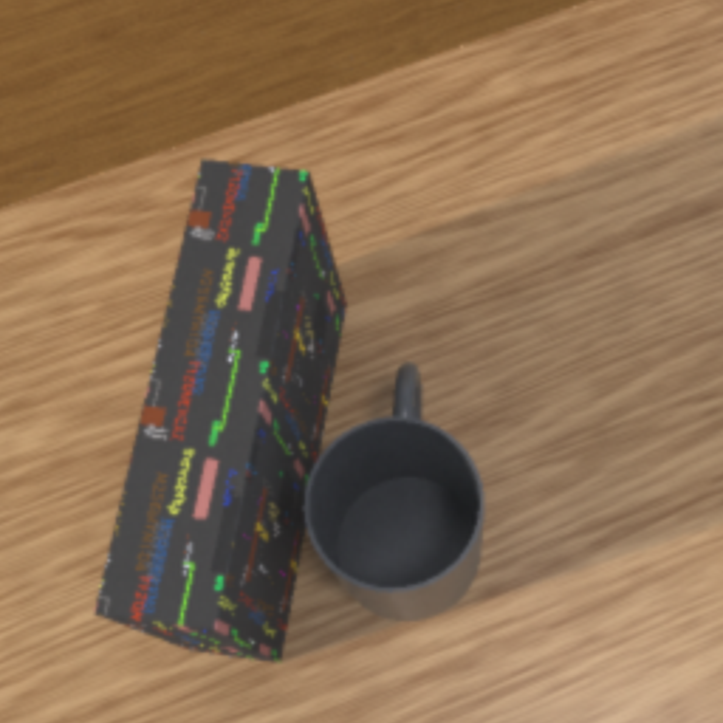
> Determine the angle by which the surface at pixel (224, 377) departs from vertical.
90 degrees
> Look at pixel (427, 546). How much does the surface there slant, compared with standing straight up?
90 degrees
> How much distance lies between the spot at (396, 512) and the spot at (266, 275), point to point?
0.160 m
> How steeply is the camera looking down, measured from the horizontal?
68 degrees
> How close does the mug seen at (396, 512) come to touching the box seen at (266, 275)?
0.016 m
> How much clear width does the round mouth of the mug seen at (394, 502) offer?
0.074 m
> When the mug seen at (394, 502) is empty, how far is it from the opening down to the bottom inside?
0.096 m
